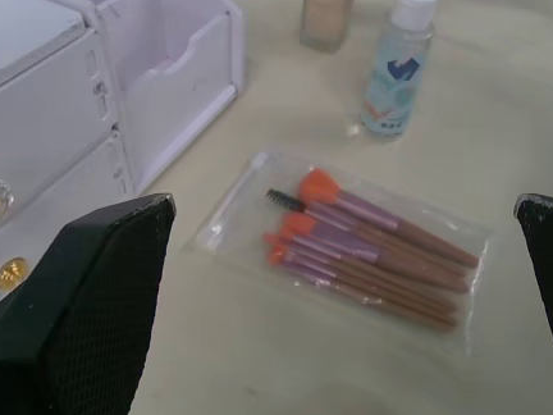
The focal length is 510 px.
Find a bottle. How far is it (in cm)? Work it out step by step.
Location: (400, 60)
Endpoints: (377, 52), (425, 65)
Apparent size = √((425 − 377)² + (65 − 52)²) = 50 px
Real size ≈ 2.9 cm
Depth = focal length × real size ÷ apparent size = 510 × 2.9 ÷ 50 = 29.6 cm
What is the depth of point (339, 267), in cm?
26.3
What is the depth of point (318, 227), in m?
0.279
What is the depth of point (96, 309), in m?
0.066
